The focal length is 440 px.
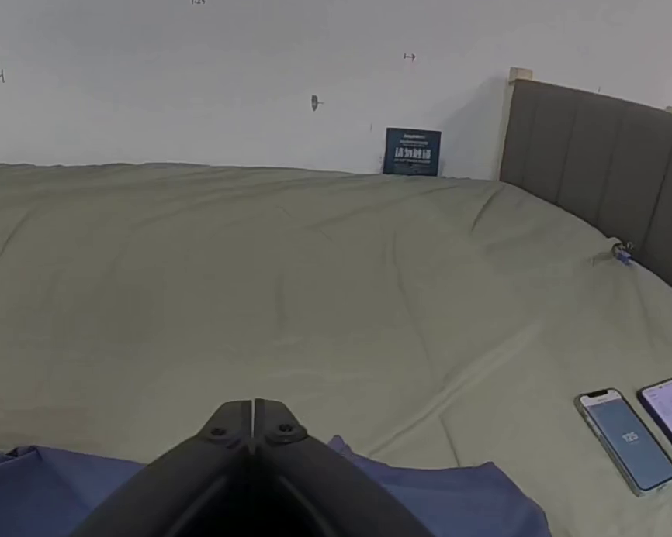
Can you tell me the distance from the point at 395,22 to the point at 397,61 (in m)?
0.117

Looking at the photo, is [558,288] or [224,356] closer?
[224,356]

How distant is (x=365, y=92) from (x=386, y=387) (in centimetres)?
98.5

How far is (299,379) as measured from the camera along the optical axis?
1.476 feet

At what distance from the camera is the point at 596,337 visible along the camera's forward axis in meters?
0.557

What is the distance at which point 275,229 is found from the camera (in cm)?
77.3

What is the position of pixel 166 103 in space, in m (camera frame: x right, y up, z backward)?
(-0.475, 0.470, -1.125)

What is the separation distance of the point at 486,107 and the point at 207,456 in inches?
55.79

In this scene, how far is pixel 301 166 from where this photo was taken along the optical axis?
128.4 cm

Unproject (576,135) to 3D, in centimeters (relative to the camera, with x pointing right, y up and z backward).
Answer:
(57.5, 28.7, -91.5)

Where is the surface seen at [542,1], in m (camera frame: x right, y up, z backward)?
(0.703, 0.816, -1.158)

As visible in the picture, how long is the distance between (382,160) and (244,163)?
0.417m

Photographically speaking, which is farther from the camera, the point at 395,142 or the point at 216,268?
the point at 395,142

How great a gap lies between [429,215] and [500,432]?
0.564 metres

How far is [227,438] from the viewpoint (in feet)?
0.289

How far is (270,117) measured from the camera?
1200 mm

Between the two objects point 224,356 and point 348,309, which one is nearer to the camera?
point 224,356

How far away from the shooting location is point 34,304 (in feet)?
1.556

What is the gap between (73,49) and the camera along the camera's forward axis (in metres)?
0.997

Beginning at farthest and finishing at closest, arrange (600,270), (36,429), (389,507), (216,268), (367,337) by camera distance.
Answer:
(600,270) → (216,268) → (367,337) → (36,429) → (389,507)

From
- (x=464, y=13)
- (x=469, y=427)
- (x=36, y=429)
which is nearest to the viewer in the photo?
(x=36, y=429)

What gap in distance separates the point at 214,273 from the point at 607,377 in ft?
1.809

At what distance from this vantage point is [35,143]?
3.592 feet
